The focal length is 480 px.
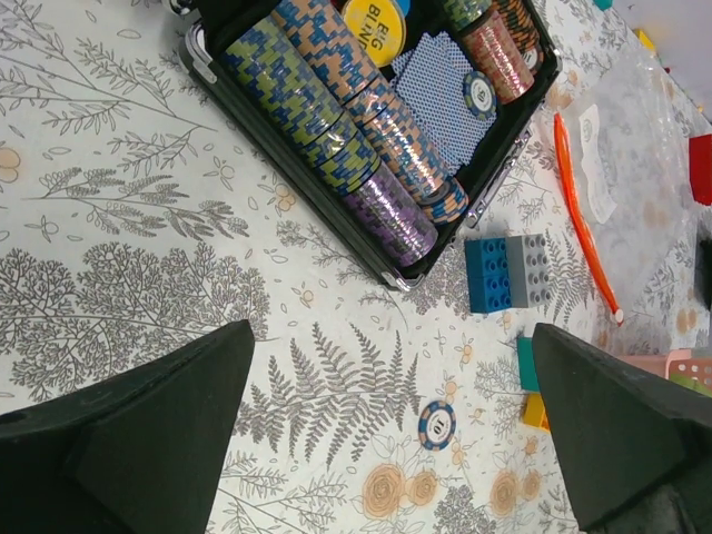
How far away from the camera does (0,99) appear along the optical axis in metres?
0.242

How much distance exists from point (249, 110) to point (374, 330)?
0.574ft

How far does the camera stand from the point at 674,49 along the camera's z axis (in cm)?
66.7

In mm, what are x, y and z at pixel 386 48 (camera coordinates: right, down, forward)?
(23, -158, 346)

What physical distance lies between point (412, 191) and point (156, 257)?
0.559ft

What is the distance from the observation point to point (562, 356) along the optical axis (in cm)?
11.9

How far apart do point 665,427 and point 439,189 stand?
29.3 cm

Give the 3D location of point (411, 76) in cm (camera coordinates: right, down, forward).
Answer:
(4.1, -14.0, 34.8)

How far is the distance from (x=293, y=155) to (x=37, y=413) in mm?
224

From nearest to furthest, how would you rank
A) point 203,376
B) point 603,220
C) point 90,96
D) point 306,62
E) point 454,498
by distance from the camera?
point 203,376
point 90,96
point 306,62
point 454,498
point 603,220

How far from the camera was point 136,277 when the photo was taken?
270mm

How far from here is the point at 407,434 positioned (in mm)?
371

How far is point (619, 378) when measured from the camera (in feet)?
0.311

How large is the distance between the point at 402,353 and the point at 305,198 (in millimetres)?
143

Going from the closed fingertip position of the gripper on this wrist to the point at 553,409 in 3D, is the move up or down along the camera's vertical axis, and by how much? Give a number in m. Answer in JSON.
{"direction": "down", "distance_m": 0.018}

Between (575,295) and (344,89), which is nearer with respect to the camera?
(344,89)

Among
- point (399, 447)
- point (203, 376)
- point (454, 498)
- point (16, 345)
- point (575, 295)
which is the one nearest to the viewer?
point (203, 376)

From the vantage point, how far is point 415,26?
371 millimetres

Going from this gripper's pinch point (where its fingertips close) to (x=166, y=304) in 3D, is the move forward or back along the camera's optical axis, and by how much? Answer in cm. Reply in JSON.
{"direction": "forward", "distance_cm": 13.0}

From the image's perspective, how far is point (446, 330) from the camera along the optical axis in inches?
15.67

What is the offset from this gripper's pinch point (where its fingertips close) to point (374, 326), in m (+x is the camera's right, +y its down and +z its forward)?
(0.003, 0.024, 0.208)

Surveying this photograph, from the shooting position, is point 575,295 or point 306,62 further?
point 575,295

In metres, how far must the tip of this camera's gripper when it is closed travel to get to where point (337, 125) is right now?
0.178

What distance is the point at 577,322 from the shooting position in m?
0.511

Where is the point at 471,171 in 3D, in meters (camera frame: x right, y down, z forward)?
(0.093, -0.077, 0.380)

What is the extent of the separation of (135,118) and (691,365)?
2.201 ft

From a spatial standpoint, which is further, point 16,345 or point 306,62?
point 306,62
